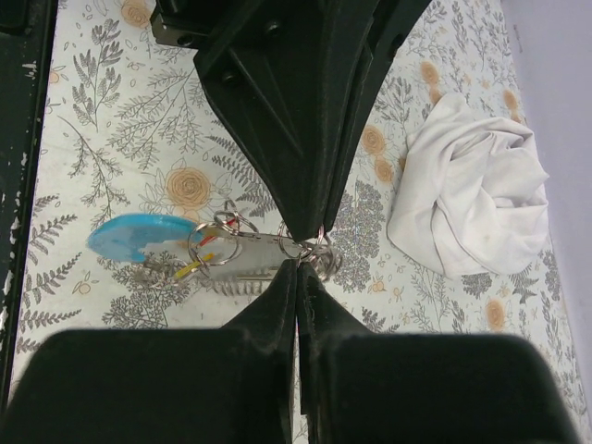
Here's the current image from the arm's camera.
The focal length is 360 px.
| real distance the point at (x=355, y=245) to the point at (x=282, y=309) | 311 mm |
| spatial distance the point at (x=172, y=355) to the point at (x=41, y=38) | 366 mm |
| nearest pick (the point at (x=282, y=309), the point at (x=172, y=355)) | the point at (x=172, y=355) |
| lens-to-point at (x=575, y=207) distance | 583 mm |
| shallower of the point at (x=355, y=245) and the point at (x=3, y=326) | the point at (x=3, y=326) |
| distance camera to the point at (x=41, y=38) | 292 mm |
